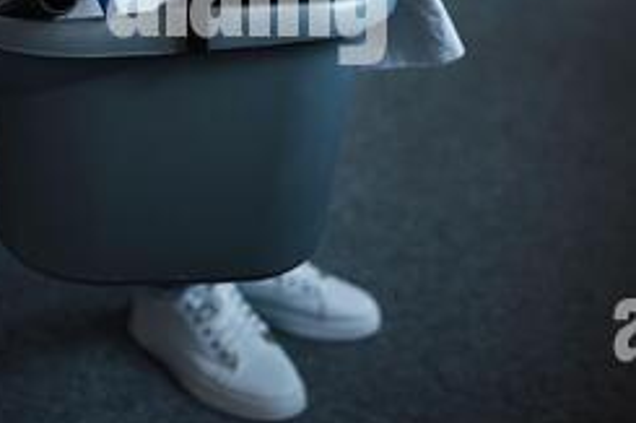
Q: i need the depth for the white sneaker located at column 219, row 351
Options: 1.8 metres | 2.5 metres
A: 1.8 metres
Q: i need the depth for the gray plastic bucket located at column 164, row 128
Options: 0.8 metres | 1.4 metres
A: 1.4 metres
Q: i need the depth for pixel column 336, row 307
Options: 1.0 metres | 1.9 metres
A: 1.9 metres
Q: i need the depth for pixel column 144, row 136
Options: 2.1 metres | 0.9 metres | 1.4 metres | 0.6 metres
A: 1.4 metres
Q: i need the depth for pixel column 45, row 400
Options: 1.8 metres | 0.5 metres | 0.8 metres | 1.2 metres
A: 1.8 metres
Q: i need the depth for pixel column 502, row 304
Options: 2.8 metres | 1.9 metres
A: 1.9 metres
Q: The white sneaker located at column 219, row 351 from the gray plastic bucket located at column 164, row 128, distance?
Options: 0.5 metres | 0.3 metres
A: 0.5 metres
